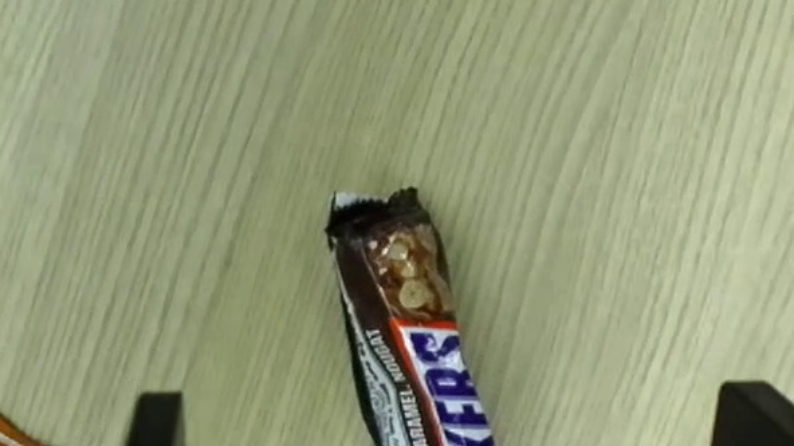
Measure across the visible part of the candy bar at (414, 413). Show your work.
True span ≈ 3.3 cm
Opposite edges: (367, 428), (479, 395)
Span in the image = √((479 − 367)² + (428 − 395)²) = 117 px
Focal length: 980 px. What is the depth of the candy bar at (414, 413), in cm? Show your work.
Depth = focal length × true span / span in the image = 980 × 3.3 / 117 = 27.6 cm
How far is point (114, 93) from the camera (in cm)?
29.9
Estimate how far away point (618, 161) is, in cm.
28.4
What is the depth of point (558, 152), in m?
0.285
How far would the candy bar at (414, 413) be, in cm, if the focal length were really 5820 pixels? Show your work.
Depth = focal length × true span / span in the image = 5820 × 3.3 / 117 = 164.2 cm
